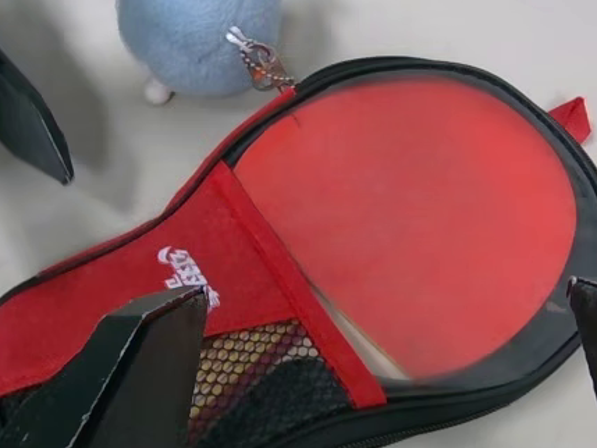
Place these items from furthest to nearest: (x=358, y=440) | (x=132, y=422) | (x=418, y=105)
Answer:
(x=418, y=105)
(x=358, y=440)
(x=132, y=422)

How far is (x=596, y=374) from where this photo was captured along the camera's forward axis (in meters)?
0.091

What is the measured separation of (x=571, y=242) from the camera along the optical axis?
216mm

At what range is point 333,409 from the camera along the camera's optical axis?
18.7 centimetres

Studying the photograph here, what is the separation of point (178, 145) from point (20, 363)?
0.115m

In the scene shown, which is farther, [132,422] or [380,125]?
[380,125]

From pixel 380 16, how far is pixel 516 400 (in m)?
0.203

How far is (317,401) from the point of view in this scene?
0.188 meters

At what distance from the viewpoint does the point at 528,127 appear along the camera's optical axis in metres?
0.243

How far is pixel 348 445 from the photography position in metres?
0.182

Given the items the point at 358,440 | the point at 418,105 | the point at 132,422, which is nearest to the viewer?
the point at 132,422

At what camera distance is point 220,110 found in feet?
0.872

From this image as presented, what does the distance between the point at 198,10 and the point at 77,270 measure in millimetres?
113

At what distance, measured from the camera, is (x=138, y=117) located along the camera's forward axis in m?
0.266

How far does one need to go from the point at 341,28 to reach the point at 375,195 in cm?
10.5

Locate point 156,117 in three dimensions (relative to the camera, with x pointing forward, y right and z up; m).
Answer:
(0.266, -0.067, 0.050)

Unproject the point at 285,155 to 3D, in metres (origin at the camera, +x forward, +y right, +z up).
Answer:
(0.242, -0.005, 0.030)

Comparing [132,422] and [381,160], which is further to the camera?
[381,160]

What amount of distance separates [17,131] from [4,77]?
2.1cm

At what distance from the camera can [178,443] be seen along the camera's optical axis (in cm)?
8.8

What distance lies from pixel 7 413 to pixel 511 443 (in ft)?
0.579

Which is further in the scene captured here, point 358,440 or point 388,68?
point 388,68

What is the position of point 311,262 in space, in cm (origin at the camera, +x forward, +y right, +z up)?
(21.8, 0.5, -1.5)
